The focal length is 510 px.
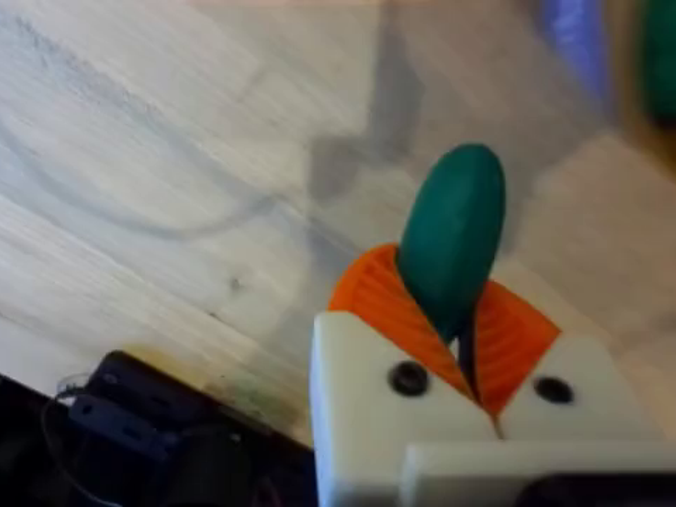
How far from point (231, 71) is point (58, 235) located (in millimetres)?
136

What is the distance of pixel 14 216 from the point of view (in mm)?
265

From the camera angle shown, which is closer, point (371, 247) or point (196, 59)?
point (196, 59)

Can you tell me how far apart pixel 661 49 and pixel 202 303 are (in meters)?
0.242

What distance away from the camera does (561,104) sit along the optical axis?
0.790 feet

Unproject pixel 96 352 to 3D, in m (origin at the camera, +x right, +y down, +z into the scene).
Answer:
(-0.156, 0.064, 0.319)

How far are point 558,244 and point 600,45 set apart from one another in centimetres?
15.2

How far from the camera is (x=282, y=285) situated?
0.963 feet

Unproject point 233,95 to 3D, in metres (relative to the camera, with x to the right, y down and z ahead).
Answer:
(-0.048, -0.073, 0.234)

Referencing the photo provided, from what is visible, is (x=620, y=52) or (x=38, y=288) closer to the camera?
(x=620, y=52)

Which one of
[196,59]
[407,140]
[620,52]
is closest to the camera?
[620,52]

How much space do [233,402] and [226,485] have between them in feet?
0.176

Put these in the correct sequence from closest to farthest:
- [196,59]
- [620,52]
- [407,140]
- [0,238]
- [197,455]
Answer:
[620,52] → [196,59] → [407,140] → [0,238] → [197,455]

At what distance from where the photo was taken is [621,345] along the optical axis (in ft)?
1.058

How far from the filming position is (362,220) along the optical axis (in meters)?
0.271

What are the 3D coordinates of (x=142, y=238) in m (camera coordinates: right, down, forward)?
(-0.107, -0.008, 0.275)

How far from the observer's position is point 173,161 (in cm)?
25.0

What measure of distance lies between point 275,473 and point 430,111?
0.861 feet

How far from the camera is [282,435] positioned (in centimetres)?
36.2

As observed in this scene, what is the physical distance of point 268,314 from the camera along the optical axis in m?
0.305

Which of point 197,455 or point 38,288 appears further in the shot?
point 197,455

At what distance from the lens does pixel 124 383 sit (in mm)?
320

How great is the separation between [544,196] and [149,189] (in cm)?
20.0
